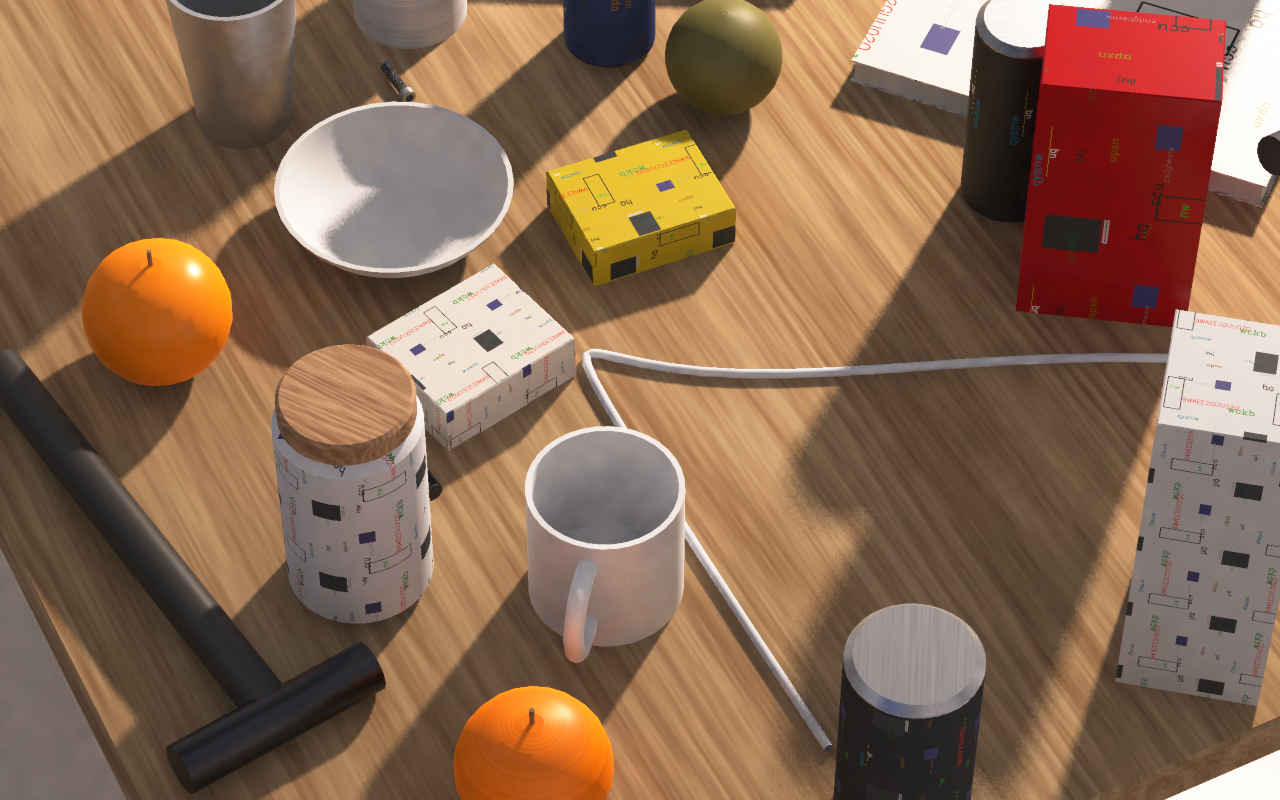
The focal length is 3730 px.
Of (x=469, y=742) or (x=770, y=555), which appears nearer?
(x=469, y=742)

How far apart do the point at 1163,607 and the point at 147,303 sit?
0.548 m

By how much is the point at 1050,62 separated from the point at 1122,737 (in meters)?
0.347

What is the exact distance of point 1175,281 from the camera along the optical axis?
78.45 inches

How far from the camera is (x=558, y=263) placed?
2.052 metres

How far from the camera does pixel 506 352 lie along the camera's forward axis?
196.7 cm

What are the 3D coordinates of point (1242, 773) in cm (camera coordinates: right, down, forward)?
(47.6, 29.5, 294.4)

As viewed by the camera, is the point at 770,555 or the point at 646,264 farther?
the point at 646,264

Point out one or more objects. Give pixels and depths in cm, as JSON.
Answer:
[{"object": "mug", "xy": [605, 509], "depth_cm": 191.5}, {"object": "jar", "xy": [353, 483], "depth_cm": 179.7}]

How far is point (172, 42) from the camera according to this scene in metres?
2.167

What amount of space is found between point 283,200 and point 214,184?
65mm

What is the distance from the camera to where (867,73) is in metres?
2.138

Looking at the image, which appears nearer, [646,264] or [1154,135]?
[1154,135]

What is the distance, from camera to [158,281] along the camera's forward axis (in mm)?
1944

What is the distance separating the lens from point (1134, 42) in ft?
6.297

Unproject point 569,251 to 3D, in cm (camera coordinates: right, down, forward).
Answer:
(-3.9, -8.2, 205.7)

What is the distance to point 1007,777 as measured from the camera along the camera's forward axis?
1824 millimetres
